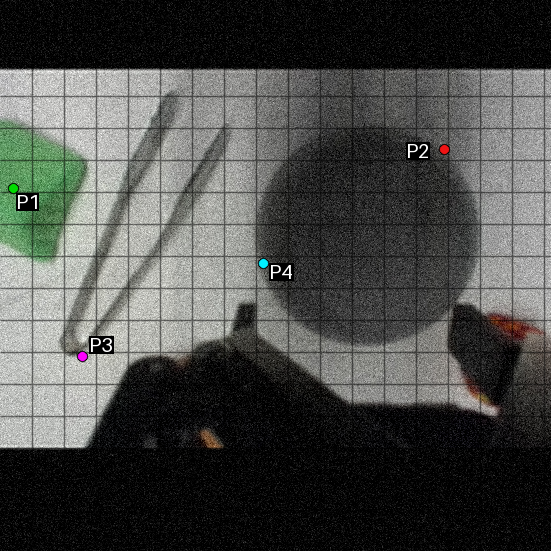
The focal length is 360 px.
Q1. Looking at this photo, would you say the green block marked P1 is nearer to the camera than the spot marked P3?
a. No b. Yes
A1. b.

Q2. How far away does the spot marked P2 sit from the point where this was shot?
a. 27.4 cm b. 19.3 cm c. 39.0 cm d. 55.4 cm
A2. a.

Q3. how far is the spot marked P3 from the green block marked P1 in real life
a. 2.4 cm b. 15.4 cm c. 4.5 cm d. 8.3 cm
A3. b.

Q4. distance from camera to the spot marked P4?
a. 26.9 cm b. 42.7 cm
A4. a.

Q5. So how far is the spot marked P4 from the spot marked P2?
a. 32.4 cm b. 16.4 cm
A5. b.

